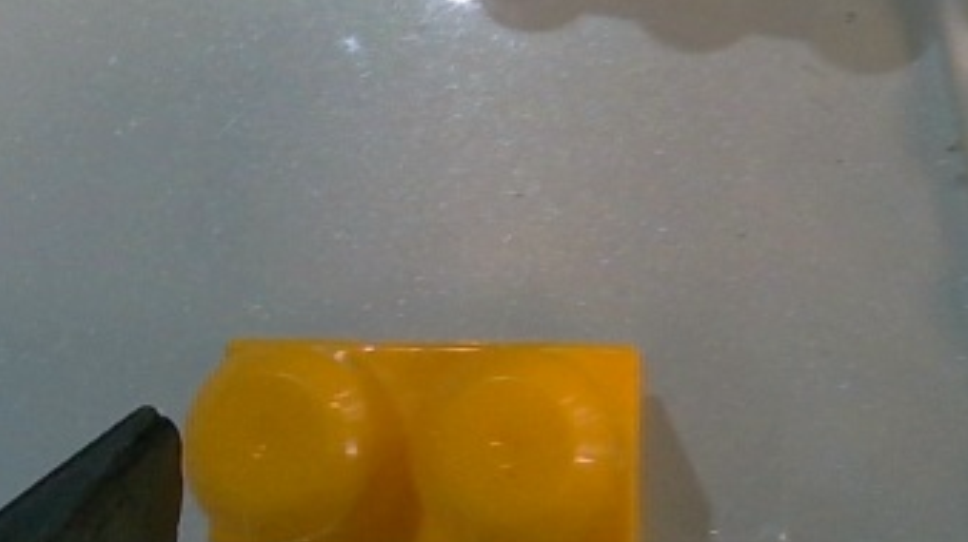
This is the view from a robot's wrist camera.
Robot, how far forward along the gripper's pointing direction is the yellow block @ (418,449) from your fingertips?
roughly 3.6 cm
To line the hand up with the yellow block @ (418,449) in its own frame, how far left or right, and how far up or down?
2.4 cm left, 3.1 cm down
